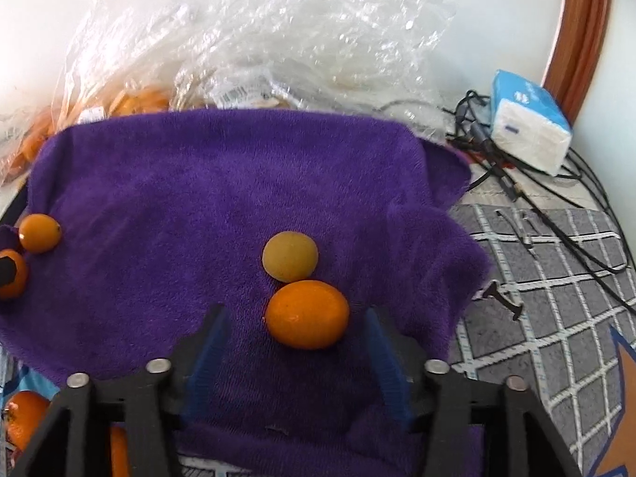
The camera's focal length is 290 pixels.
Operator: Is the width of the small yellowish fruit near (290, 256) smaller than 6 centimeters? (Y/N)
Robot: Y
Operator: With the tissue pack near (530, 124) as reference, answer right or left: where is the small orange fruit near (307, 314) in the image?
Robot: Left
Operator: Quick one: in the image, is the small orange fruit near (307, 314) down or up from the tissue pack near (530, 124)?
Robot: Down
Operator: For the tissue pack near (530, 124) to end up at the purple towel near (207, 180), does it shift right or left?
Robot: Left
